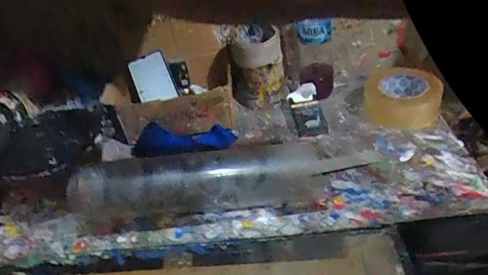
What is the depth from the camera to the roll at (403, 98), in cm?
67.9
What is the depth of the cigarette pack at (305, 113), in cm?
71.2
